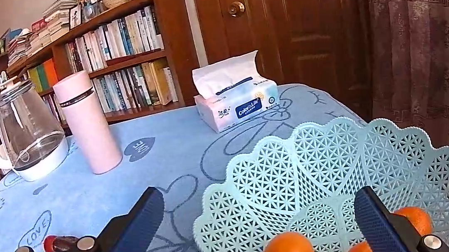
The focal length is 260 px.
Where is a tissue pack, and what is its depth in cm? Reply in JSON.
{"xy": [239, 94], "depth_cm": 42.1}
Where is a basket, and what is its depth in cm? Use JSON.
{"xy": [300, 182], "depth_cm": 25.1}
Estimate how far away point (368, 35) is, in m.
1.063
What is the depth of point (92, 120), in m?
0.339
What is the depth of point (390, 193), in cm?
21.2
